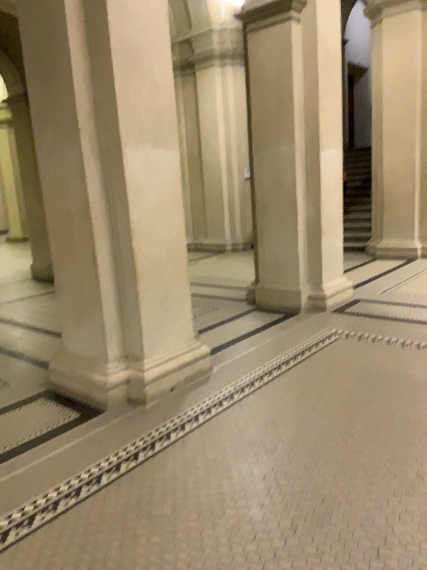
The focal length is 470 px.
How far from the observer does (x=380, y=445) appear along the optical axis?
8.48 ft

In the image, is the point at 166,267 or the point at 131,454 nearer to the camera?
the point at 131,454

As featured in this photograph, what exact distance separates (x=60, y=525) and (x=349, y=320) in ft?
11.7

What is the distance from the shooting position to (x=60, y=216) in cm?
327

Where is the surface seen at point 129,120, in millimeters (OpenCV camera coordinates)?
(-555, -1052, 3133)

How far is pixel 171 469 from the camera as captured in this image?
2504mm

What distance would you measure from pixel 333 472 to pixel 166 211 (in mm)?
1997

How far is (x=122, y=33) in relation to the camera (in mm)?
3057

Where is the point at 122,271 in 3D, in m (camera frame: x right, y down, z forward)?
(-0.63, -0.05, 3.28)

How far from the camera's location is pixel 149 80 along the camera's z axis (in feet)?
10.4

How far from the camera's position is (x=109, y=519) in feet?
7.04

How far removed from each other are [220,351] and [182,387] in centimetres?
80

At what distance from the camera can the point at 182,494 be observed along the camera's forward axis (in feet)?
7.52

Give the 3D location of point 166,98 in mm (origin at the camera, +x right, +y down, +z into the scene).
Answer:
(-315, -1243, 3246)

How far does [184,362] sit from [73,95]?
2.00 m

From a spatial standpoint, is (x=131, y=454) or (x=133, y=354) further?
(x=133, y=354)

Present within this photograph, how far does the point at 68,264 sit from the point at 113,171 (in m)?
0.72

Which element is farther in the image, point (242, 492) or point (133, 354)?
point (133, 354)

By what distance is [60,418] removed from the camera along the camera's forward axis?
321 centimetres

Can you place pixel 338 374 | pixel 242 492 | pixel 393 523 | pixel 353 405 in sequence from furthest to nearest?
pixel 338 374 → pixel 353 405 → pixel 242 492 → pixel 393 523

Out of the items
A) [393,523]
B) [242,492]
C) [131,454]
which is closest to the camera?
[393,523]

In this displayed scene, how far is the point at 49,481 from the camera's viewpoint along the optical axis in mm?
2471

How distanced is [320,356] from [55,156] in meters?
2.61
